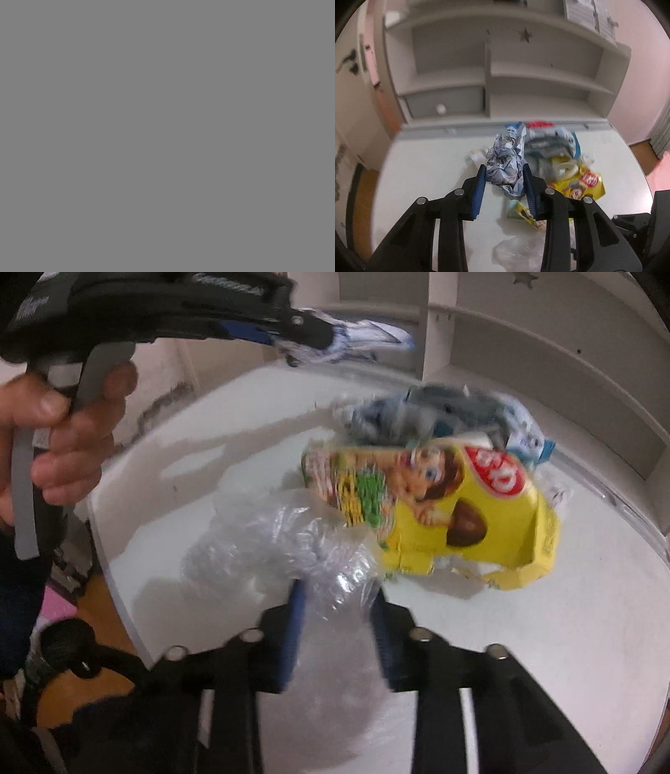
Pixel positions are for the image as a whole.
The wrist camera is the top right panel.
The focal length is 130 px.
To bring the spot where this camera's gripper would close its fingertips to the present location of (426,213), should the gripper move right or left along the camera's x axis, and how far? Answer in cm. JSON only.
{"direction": "left", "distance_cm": 4.5}

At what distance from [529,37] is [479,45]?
175 millimetres

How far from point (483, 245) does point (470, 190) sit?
0.14 metres

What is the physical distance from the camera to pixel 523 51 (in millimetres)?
381

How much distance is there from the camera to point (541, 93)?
0.50 metres

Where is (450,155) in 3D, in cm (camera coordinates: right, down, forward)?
(-11.3, 3.6, 26.0)

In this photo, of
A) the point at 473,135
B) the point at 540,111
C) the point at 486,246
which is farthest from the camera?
the point at 540,111

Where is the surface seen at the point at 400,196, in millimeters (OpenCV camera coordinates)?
(-207, 118, 181)

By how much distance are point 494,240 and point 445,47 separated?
0.53 m

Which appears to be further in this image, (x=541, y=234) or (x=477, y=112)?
(x=477, y=112)

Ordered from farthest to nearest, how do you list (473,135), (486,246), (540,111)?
(540,111) > (473,135) > (486,246)

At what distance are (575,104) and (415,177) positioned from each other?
0.61m

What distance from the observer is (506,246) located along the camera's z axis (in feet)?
0.49

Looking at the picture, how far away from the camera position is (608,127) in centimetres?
38.5

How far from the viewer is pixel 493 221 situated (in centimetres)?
17.7

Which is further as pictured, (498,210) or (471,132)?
(471,132)

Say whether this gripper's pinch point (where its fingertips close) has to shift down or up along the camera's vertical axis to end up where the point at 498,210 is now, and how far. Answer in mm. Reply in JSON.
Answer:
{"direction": "down", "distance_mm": 86}

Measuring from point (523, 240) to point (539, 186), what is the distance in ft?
0.47

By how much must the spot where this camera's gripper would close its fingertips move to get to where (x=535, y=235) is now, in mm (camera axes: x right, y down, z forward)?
(52, 122, 29)

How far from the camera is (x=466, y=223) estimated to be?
0.17 m

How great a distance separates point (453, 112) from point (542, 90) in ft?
1.16

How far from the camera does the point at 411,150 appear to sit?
260mm

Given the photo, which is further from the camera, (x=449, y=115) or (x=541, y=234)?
(x=449, y=115)

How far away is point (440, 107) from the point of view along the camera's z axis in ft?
1.16

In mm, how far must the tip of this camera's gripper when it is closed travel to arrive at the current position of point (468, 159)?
142

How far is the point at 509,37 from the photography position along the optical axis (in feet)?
1.12

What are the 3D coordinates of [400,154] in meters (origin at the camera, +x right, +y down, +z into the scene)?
(-0.256, 0.041, 0.249)
